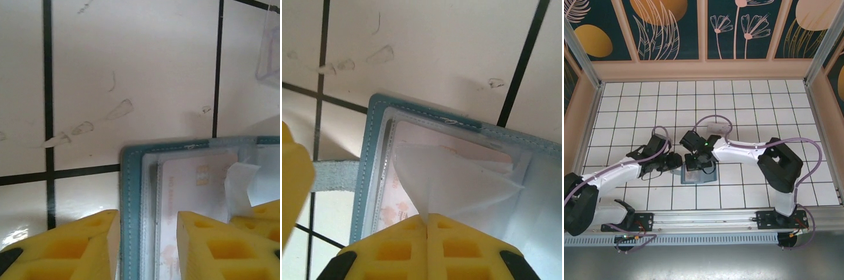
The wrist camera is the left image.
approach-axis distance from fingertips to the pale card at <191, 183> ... 53 mm
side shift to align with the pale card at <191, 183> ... 26 mm to the right
